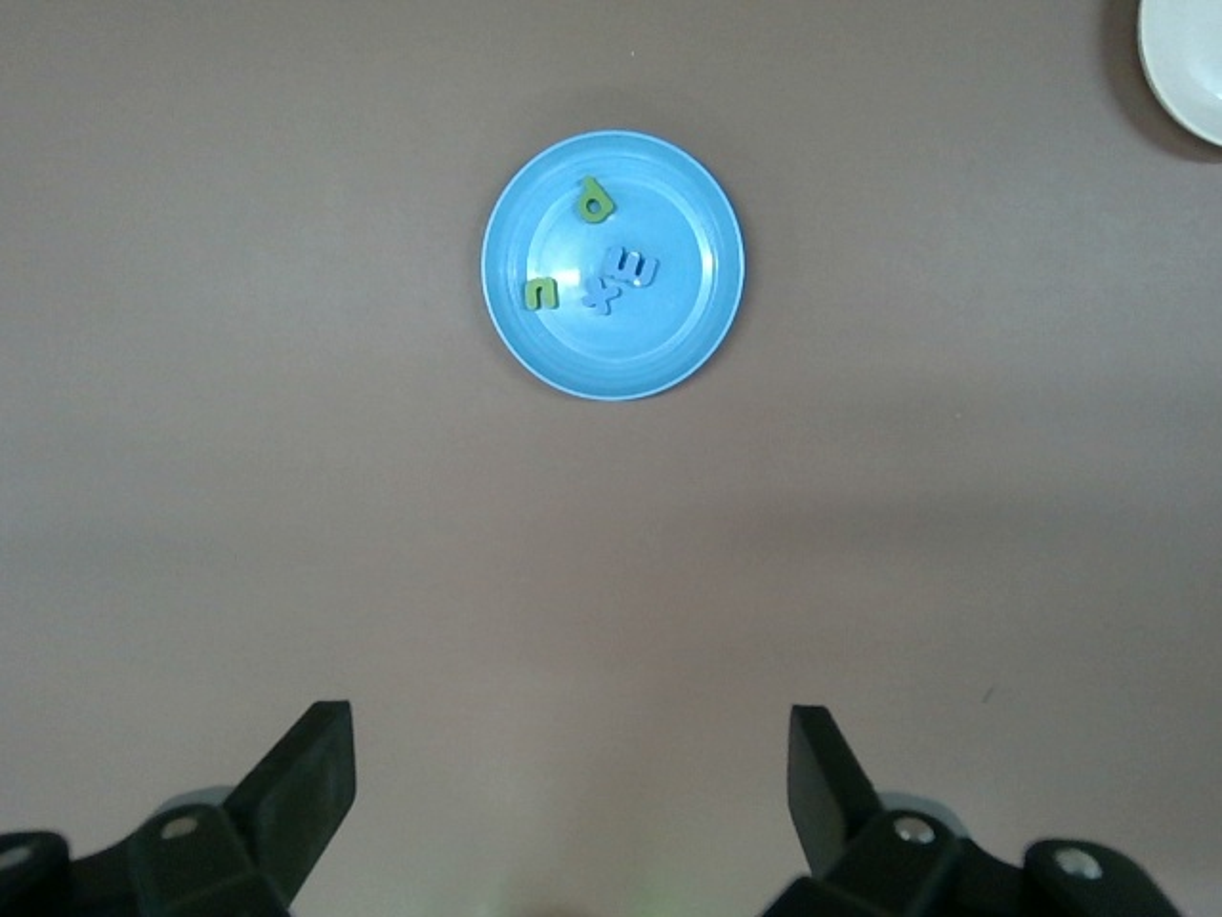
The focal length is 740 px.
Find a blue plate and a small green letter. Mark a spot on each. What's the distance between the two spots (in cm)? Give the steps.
Blue plate: pixel (613, 243), depth: about 57.8 cm
Small green letter: pixel (596, 205), depth: about 57.1 cm
Gap across the image: about 3.1 cm
Depth gap = 57.8 - 57.1 = 0.7 cm
Total distance = sqrt(gap across the image^2 + depth gap^2) = sqrt(3.1^2 + 0.7^2) = 3.2 cm
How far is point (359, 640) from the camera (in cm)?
65.3
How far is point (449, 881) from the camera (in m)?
0.69
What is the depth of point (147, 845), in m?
0.10
